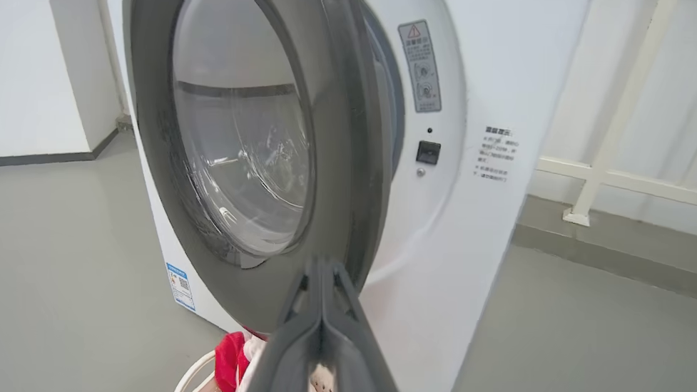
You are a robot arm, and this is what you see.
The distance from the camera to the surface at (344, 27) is 20.0 cm.
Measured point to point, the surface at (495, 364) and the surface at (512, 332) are 11.5 cm apart.
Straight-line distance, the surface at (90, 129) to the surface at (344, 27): 177.3 cm.
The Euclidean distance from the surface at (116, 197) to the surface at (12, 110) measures 64.8 cm.
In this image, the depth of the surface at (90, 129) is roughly 148.8 cm.
